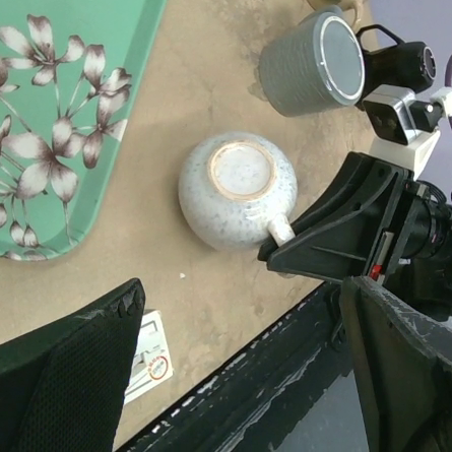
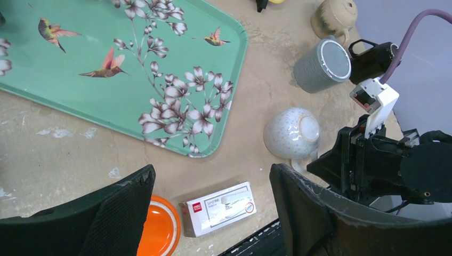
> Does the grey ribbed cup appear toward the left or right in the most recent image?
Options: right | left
right
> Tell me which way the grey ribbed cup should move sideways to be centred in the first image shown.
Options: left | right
left
